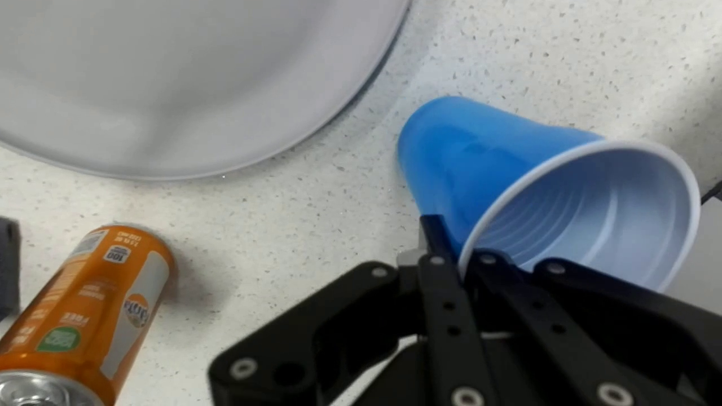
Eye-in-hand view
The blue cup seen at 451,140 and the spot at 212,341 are 24.9 cm apart.
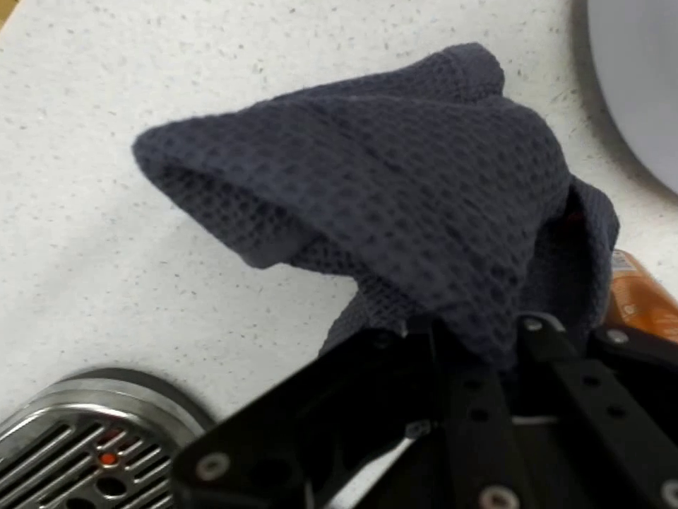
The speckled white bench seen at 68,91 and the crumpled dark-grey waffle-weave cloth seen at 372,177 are 21.5 cm apart.
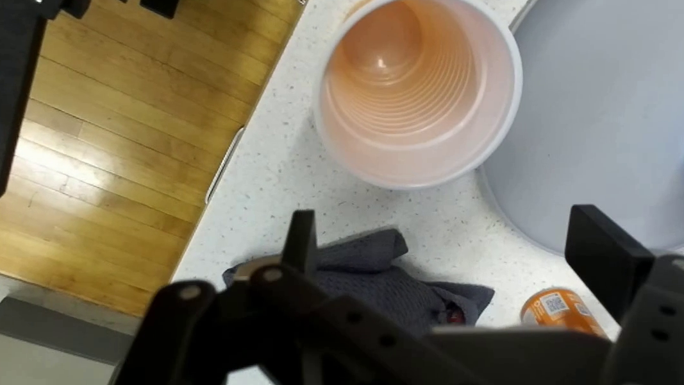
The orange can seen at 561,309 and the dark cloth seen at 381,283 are 16.7 cm apart.
